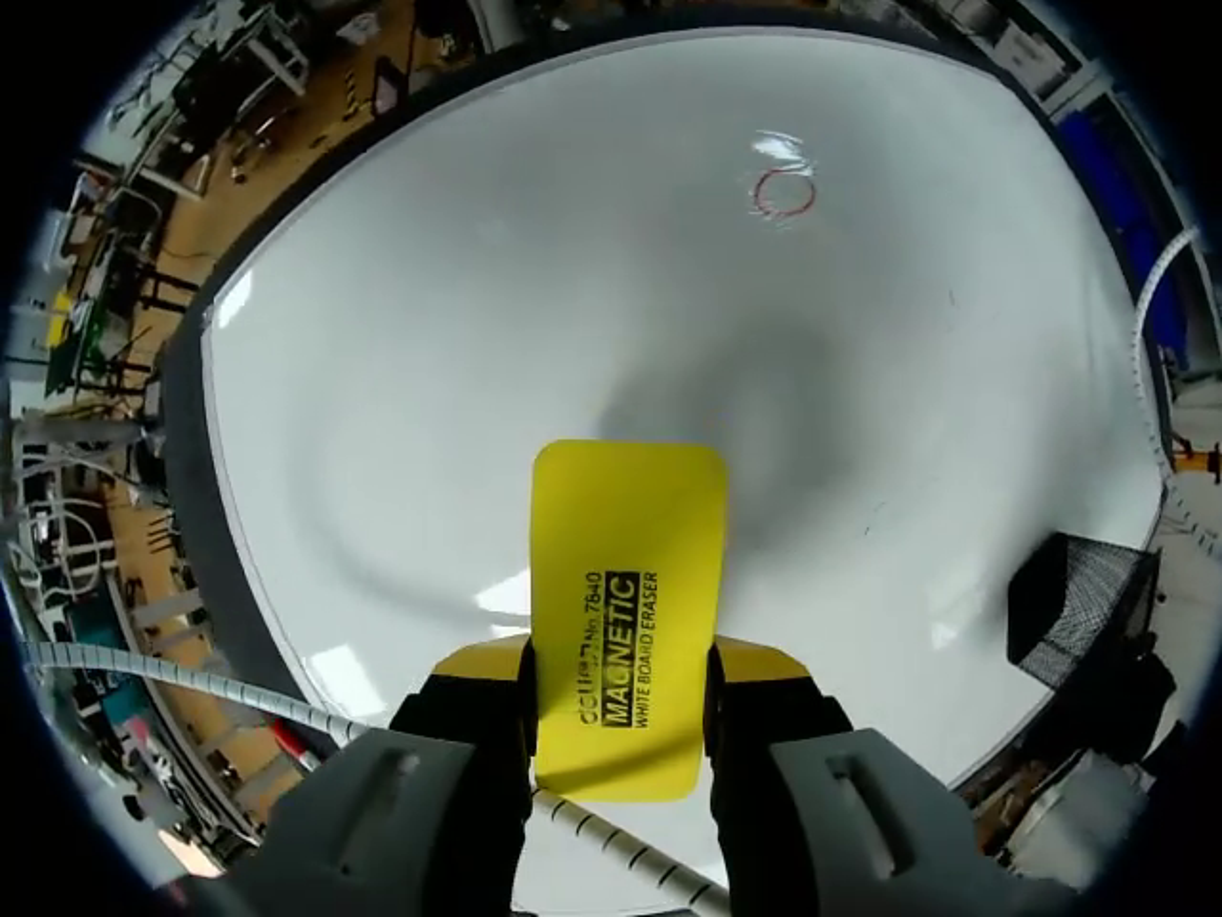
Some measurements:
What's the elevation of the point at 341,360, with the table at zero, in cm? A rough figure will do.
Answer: Its height is 0 centimetres.
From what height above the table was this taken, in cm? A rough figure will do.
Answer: The camera is at 16 centimetres.
